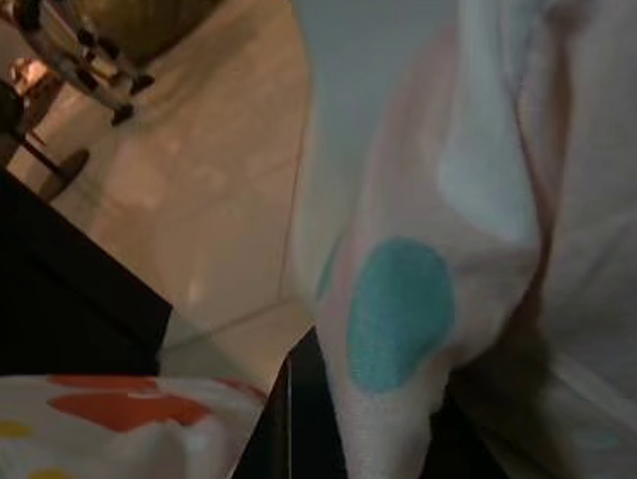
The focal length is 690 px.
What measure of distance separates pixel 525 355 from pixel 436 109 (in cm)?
3.2

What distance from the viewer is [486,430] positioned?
0.325 ft

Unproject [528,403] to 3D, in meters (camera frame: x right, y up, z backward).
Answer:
(0.027, -0.021, -0.090)

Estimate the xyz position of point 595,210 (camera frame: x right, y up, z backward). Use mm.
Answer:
(27, 3, -68)

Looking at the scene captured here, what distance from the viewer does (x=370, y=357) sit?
2.61 inches

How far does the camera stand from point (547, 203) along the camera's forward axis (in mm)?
69

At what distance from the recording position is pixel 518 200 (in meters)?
0.066

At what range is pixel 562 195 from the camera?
6.8 cm

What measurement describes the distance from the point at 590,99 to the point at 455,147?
1.3 centimetres

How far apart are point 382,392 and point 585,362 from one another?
0.099 ft

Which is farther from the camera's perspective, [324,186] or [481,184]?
[324,186]

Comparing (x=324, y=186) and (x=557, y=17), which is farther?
(x=324, y=186)

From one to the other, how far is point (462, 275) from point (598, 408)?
3.2cm

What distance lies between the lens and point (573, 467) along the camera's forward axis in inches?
3.77

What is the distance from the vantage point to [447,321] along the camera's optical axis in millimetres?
68

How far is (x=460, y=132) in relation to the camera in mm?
67

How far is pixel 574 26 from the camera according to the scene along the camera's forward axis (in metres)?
0.065

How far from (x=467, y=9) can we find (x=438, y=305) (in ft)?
0.096

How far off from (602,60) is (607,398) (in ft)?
0.136

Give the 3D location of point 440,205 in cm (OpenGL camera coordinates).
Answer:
(1.2, 0.3, -6.7)
